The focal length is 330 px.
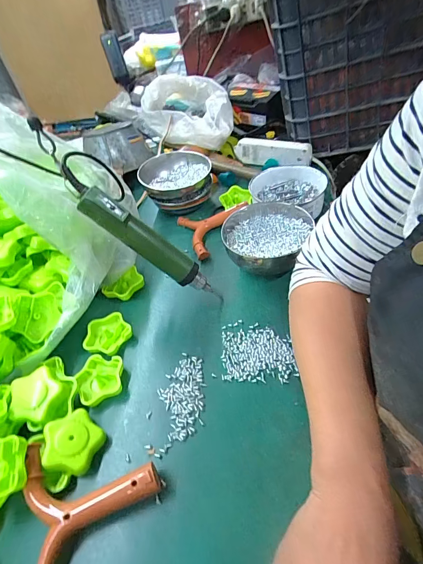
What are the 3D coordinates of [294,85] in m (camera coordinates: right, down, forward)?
(0.150, -0.352, 0.586)

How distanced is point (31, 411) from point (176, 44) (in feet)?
2.558

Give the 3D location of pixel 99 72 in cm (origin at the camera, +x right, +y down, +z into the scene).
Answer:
(-34.5, -64.3, 100.2)

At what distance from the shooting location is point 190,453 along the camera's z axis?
36.5 centimetres

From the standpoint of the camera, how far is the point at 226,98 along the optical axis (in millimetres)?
706

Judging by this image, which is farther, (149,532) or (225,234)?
(225,234)

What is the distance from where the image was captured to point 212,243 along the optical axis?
0.588 meters

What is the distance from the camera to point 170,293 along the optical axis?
532 mm

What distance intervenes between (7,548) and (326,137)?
0.779 m

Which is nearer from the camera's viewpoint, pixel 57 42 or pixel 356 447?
pixel 356 447

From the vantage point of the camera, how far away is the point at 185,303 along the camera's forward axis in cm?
52.0

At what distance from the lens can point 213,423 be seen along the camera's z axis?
1.260 ft

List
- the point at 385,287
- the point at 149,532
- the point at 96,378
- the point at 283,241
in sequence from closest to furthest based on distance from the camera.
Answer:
the point at 385,287 → the point at 149,532 → the point at 96,378 → the point at 283,241

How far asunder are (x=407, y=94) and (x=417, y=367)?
561mm

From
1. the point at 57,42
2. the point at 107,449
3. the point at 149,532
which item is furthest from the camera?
the point at 57,42

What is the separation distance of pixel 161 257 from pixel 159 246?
0.050 ft

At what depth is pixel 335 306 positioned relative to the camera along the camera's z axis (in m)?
0.316

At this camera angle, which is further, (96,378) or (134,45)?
(134,45)

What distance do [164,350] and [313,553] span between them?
0.288 metres

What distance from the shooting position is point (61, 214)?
0.442m

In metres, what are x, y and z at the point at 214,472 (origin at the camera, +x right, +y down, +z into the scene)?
(0.004, 0.204, 0.350)

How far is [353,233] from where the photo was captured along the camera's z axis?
11.59 inches

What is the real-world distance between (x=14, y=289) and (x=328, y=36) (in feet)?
2.032
